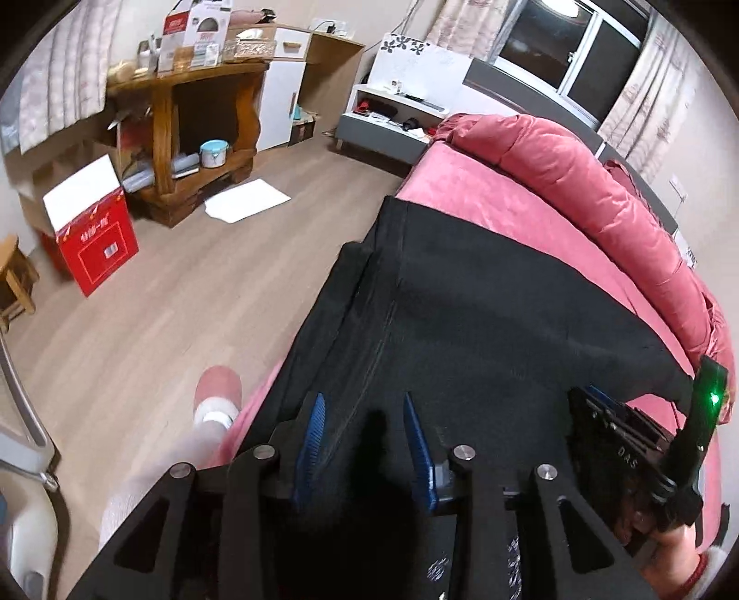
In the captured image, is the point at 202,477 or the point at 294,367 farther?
the point at 294,367

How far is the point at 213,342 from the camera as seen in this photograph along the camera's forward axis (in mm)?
637

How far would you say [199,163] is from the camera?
31.52 inches

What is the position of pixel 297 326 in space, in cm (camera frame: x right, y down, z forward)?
(-17.3, 1.1, 73.5)

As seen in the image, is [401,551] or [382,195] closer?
[401,551]

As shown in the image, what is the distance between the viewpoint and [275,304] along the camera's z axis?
758mm

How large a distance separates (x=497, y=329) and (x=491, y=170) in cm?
54.1

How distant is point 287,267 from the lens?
0.848m

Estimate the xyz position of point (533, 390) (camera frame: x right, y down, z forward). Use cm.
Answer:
(12.8, 5.1, 18.2)

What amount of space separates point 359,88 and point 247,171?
83.9cm

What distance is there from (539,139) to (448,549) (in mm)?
739

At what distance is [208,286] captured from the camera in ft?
2.391

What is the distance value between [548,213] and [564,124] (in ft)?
4.589

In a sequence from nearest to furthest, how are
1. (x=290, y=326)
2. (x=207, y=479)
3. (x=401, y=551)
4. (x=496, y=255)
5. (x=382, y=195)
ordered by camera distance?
(x=207, y=479)
(x=401, y=551)
(x=496, y=255)
(x=290, y=326)
(x=382, y=195)

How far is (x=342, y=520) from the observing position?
116 mm

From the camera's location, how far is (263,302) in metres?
0.751

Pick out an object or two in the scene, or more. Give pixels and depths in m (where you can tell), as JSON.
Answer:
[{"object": "pink bed", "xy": [498, 207], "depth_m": 0.406}, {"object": "rolled pink duvet", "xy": [601, 185]}, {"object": "wooden table", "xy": [194, 139], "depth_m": 0.872}]

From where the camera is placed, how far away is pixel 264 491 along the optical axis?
6.2 centimetres
